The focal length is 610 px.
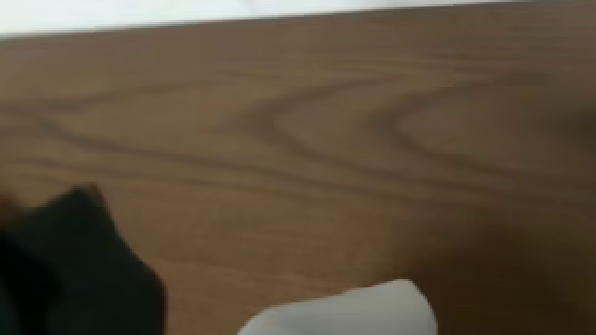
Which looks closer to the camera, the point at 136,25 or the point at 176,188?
the point at 176,188

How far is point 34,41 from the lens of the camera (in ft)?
1.790

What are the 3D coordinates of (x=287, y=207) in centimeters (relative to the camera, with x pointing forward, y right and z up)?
(38.3, -0.8, -2.5)

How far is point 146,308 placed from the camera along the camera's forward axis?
14.25 inches

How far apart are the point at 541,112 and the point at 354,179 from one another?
11.5cm

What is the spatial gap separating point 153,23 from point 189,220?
0.209 m

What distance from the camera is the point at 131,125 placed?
455 mm

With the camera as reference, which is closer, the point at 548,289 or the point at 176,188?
the point at 548,289

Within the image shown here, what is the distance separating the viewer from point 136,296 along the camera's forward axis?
36.6cm

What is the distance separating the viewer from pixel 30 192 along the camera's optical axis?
1.453 feet

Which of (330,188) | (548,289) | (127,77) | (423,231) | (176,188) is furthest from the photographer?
(127,77)

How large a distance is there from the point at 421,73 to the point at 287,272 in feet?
0.531

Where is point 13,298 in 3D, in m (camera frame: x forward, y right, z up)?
(0.340, -0.169, -0.078)

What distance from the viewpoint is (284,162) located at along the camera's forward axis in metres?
0.402

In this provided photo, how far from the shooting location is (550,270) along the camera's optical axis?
327mm

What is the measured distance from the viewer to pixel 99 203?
41.7cm

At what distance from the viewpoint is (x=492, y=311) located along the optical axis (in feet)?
1.055

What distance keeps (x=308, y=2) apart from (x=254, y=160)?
0.463ft

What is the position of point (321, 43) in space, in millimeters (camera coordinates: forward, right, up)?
(453, 15, 91)

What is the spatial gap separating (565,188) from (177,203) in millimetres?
233

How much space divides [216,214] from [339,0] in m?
0.190

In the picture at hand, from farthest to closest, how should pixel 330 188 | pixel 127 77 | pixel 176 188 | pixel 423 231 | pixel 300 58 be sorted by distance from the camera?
pixel 127 77 > pixel 300 58 > pixel 176 188 > pixel 330 188 > pixel 423 231

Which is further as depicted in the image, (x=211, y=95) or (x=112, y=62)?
(x=112, y=62)
